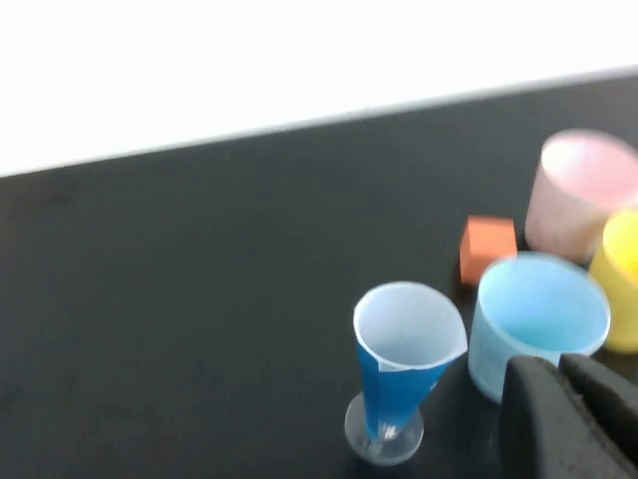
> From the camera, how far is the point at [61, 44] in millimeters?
514
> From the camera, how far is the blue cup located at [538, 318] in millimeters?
409
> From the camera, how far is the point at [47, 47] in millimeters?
511
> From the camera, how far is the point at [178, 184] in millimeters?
574
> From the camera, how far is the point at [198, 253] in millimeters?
512
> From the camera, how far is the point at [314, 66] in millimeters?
614
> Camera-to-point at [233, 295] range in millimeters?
482
